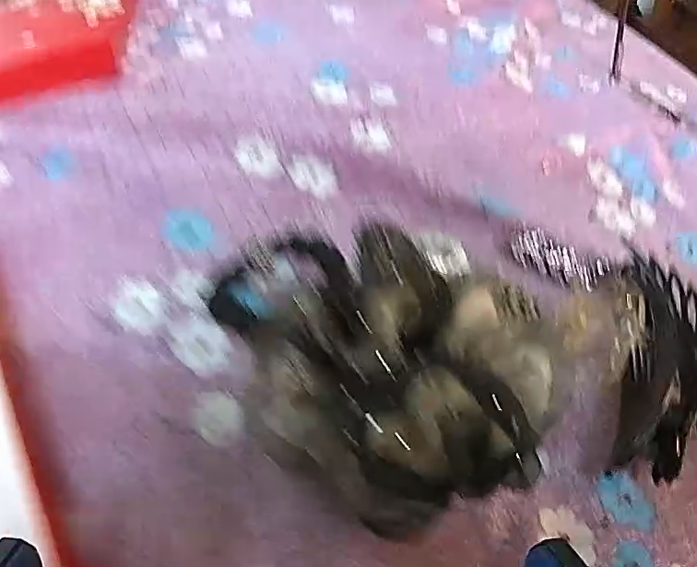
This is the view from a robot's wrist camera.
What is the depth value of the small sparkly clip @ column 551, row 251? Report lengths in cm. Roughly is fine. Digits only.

26

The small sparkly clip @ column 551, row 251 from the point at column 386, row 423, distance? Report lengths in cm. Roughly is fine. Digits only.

15

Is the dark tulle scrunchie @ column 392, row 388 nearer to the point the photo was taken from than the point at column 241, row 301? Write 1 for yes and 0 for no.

1

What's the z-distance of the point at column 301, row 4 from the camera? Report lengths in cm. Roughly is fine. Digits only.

46

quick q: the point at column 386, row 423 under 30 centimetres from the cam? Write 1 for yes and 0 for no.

1

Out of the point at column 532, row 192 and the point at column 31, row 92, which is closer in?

point at column 532, row 192

